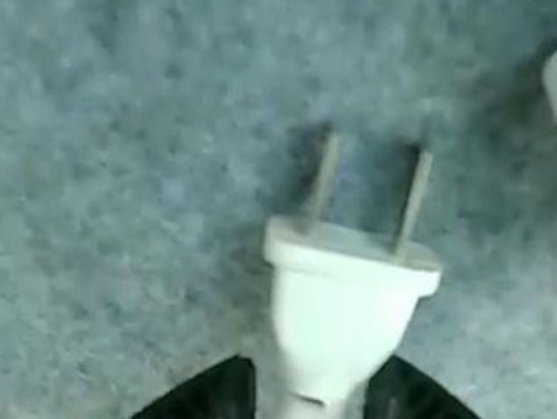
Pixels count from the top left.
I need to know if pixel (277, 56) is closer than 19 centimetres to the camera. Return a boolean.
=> true
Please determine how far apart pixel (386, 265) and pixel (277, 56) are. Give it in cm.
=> 3.0 centimetres
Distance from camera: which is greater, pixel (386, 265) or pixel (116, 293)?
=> pixel (116, 293)
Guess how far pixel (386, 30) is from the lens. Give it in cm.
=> 9.9 centimetres
